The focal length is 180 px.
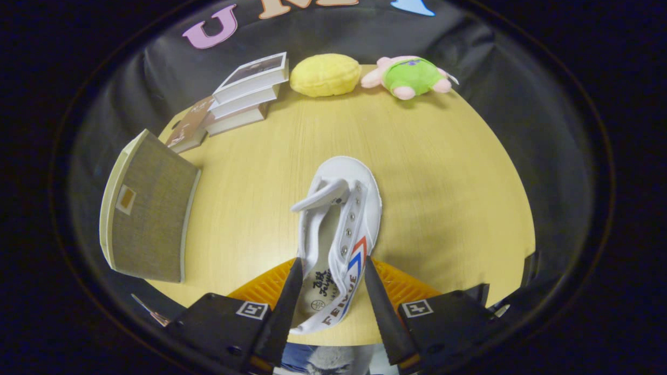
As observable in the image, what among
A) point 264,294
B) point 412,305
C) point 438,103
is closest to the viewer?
point 412,305

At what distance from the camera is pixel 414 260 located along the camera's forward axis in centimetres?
19.2

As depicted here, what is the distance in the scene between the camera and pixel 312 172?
27.7 cm

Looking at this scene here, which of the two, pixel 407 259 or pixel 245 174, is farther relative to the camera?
pixel 245 174

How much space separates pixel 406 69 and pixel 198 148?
537 mm

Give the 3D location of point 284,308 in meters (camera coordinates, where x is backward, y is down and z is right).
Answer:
(-0.077, 0.081, -0.029)

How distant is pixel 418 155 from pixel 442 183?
6.8cm

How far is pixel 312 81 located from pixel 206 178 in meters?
0.33

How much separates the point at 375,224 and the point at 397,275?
0.294 ft

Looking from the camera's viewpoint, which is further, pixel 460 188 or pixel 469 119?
pixel 469 119

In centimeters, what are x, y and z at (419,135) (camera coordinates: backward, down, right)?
(-29.1, -11.3, 15.9)

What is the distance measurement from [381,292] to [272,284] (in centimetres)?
7.3

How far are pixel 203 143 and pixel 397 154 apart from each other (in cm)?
46.4

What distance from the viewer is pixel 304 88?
335 mm

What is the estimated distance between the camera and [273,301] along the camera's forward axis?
0.08 metres

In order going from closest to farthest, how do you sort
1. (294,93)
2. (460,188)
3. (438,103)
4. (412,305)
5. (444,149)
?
(412,305)
(460,188)
(444,149)
(438,103)
(294,93)

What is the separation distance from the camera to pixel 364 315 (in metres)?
0.16

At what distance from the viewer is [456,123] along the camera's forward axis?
30.1 cm

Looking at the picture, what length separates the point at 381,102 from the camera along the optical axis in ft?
1.16

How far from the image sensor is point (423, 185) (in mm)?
241

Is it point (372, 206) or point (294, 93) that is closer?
point (372, 206)

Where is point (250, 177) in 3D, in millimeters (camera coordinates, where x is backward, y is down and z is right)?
(-289, -22, -146)

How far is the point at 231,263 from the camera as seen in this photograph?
212 mm
